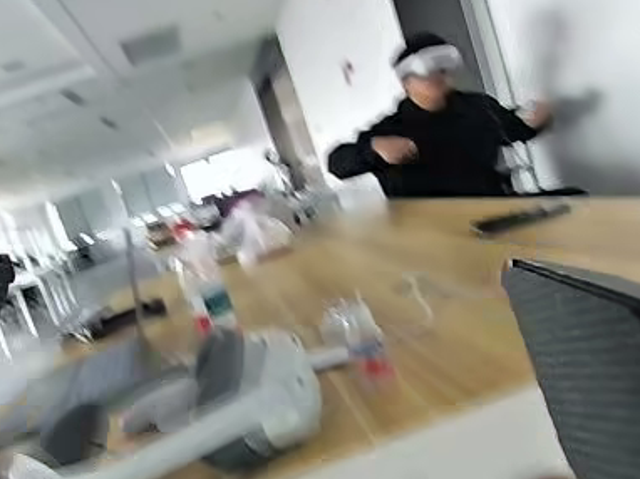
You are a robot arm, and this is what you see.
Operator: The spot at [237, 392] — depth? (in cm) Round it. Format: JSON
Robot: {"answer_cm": 41}
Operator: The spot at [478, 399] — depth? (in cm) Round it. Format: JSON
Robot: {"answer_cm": 43}
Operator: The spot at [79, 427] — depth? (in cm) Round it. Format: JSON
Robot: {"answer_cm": 45}
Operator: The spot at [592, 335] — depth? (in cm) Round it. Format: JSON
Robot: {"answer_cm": 7}
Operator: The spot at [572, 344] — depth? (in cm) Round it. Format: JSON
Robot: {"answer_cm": 7}
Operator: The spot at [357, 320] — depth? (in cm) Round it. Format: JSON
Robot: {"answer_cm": 52}
